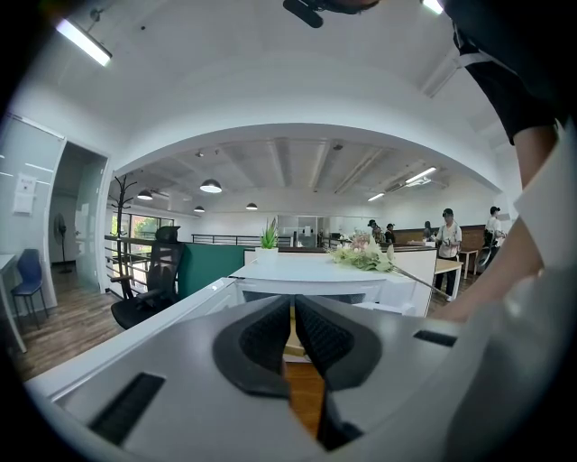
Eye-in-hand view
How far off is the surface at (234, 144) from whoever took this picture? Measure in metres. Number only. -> 2.87
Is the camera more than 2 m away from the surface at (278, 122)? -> nope
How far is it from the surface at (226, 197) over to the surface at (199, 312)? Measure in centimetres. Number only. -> 600
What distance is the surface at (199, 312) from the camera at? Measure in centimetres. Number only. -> 15
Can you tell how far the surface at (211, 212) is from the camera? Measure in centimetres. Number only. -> 533
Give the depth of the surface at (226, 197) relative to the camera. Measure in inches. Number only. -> 212
